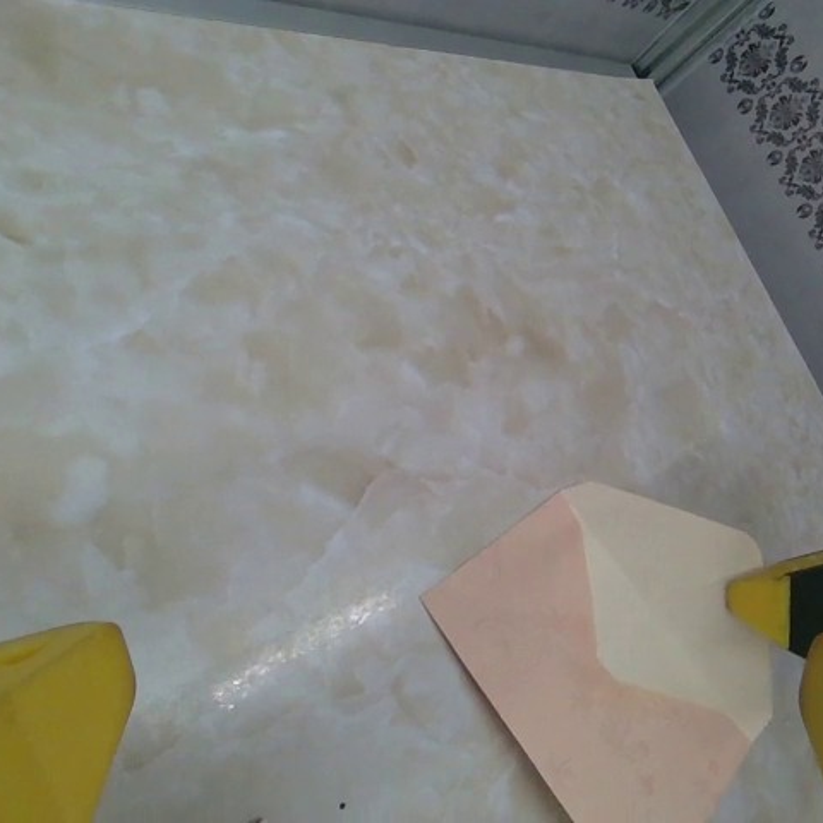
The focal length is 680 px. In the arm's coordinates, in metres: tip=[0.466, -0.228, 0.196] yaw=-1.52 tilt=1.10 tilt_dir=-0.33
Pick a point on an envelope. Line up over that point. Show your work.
Envelope: at (588, 624)
Going straight down, the gripper lands at: (146, 738)
Offset right in the picture ≈ 0.203 m
Offset up in the picture ≈ 0.064 m
Picture right, in the arm's axes = (cos(yaw), sin(yaw)) = (cos(-1.52), sin(-1.52)) = (0.051, -0.999)
Picture up, in the arm's axes = (-sin(yaw), cos(yaw)) = (0.999, 0.051)
Move = offset right × picture right + offset up × picture up = 0.203 × (0.051, -0.999) + 0.064 × (0.999, 0.051) = (0.074, -0.200) m
Goal = tip + move = (0.466, -0.228) + (0.074, -0.200) = (0.540, -0.428) m
Length of the move = √(0.074² + (-0.200)²) = 0.213 m
Lined up to begin with (within 0.02 m)? 0.213 ≥ 0.02, so no
